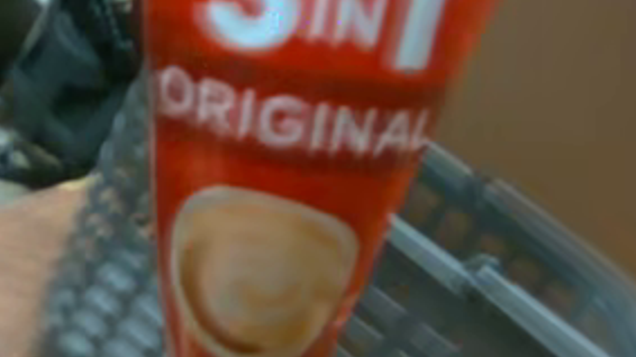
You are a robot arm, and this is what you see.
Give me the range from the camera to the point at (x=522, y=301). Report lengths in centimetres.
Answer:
39.8cm, roughly.
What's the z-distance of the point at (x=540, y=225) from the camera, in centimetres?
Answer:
Looks like 64.7cm.
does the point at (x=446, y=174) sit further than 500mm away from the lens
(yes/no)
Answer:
yes
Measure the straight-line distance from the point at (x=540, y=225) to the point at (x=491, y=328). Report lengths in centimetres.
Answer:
approx 26.0cm
